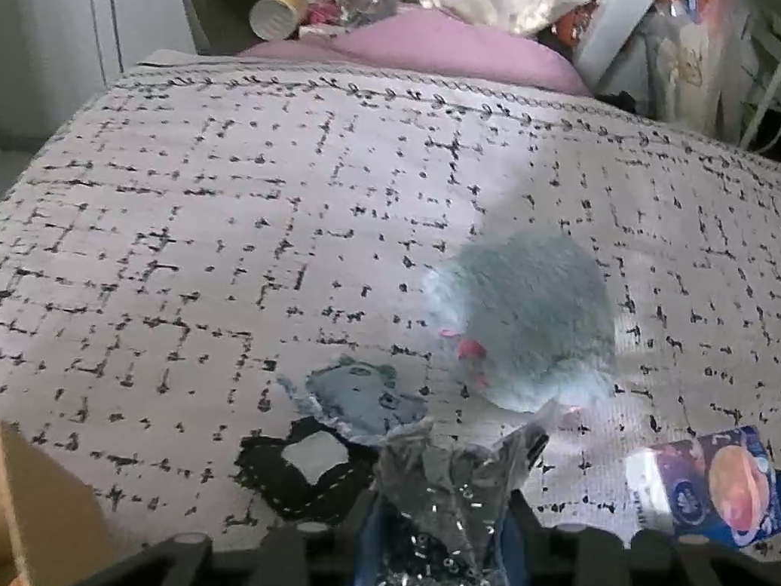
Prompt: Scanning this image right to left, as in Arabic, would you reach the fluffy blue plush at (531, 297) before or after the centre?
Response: before

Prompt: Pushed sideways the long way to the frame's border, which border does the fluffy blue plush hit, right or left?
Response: left

